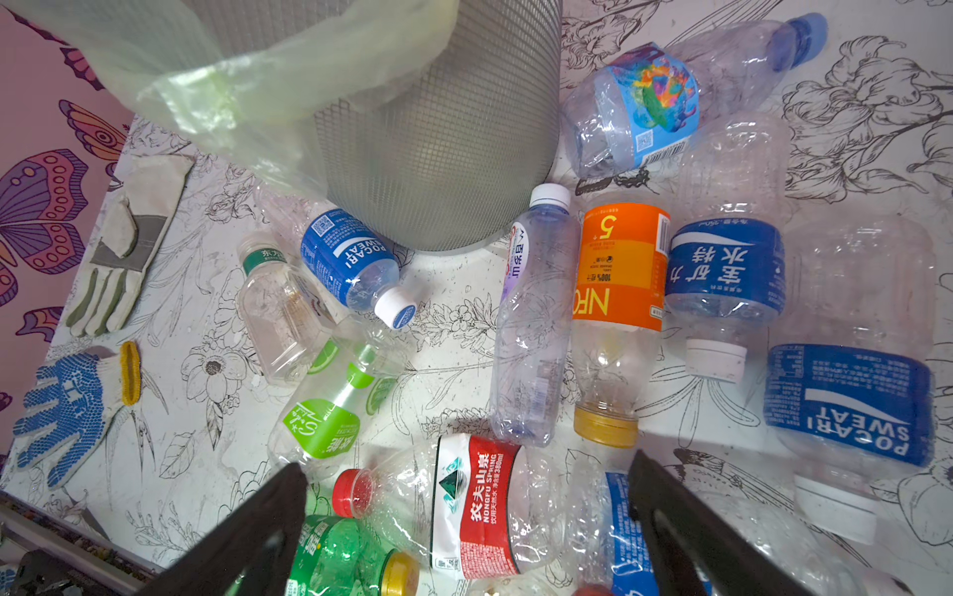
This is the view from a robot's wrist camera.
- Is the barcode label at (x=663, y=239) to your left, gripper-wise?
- No
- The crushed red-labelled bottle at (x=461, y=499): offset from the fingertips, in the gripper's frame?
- Left 0.6 cm; down 14.2 cm; forward 8.9 cm
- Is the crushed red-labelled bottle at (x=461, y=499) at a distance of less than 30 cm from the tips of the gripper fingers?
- Yes
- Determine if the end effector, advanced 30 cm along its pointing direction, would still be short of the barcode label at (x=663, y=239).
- No
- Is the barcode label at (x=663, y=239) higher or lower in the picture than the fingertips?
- Higher
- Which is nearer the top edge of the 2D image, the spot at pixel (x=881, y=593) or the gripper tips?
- The gripper tips
